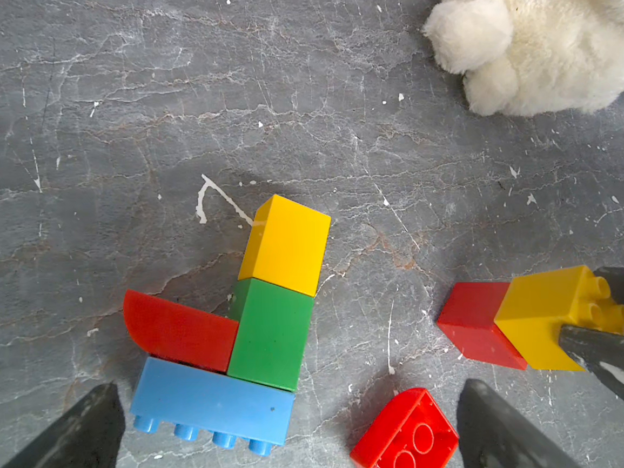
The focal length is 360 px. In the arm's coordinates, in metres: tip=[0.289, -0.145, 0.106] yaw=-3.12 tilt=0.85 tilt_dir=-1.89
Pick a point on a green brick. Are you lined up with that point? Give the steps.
Green brick: pixel (269, 336)
Where the gripper would land if it went straight down: (235, 379)
Gap right in the image ≈ 0.014 m
Gap up in the image ≈ 0.016 m
Image right, in the arm's axes = (cos(yaw), sin(yaw)) = (cos(-3.12), sin(-3.12)) = (-1.000, -0.022)
Image up, in the arm's axes = (-sin(yaw), cos(yaw)) = (0.022, -1.000)
Move = gap right × image right + gap up × image up = 0.014 × (-1.000, -0.022) + 0.016 × (0.022, -1.000) = (-0.014, -0.016) m
Target = tip + move = (0.289, -0.145) + (-0.014, -0.016) = (0.275, -0.161) m
Distance to move = √((-0.014)² + (-0.016)²) = 0.021 m
Lined up (within 0.02 m)? 0.021 ≥ 0.02, so no
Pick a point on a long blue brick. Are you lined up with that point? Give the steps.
Long blue brick: pixel (215, 401)
Where the gripper would land if it went straight down: (235, 379)
Gap right in the image ≈ -0.007 m
Gap up in the image ≈ -0.008 m
Image right, in the arm's axes = (cos(yaw), sin(yaw)) = (cos(-3.12), sin(-3.12)) = (-1.000, -0.022)
Image up, in the arm's axes = (-sin(yaw), cos(yaw)) = (0.022, -1.000)
Move = gap right × image right + gap up × image up = -0.007 × (-1.000, -0.022) + (-0.008) × (0.022, -1.000) = (0.007, 0.008) m
Target = tip + move = (0.289, -0.145) + (0.007, 0.008) = (0.296, -0.137) m
Distance to move = √(0.007² + 0.008²) = 0.011 m
Lined up (within 0.02 m)? 0.011 < 0.02, so yes
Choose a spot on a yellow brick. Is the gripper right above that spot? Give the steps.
Yellow brick: pixel (288, 242)
Where the gripper would land if it went straight down: (235, 379)
Gap right in the image ≈ 0.022 m
Gap up in the image ≈ 0.055 m
Image right, in the arm's axes = (cos(yaw), sin(yaw)) = (cos(-3.12), sin(-3.12)) = (-1.000, -0.022)
Image up, in the arm's axes = (-sin(yaw), cos(yaw)) = (0.022, -1.000)
Move = gap right × image right + gap up × image up = 0.022 × (-1.000, -0.022) + 0.055 × (0.022, -1.000) = (-0.021, -0.055) m
Target = tip + move = (0.289, -0.145) + (-0.021, -0.055) = (0.268, -0.200) m
Distance to move = √((-0.021)² + (-0.055)²) = 0.059 m
Lined up (within 0.02 m)? 0.059 ≥ 0.02, so no
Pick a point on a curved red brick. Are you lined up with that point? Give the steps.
Curved red brick: pixel (175, 328)
Where the gripper would land if it went straight down: (235, 379)
Gap right in the image ≈ -0.026 m
Gap up in the image ≈ 0.019 m
Image right, in the arm's axes = (cos(yaw), sin(yaw)) = (cos(-3.12), sin(-3.12)) = (-1.000, -0.022)
Image up, in the arm's axes = (-sin(yaw), cos(yaw)) = (0.022, -1.000)
Move = gap right × image right + gap up × image up = -0.026 × (-1.000, -0.022) + 0.019 × (0.022, -1.000) = (0.026, -0.018) m
Target = tip + move = (0.289, -0.145) + (0.026, -0.018) = (0.315, -0.163) m
Distance to move = √(0.026² + (-0.018)²) = 0.032 m
Lined up (within 0.02 m)? 0.032 ≥ 0.02, so no
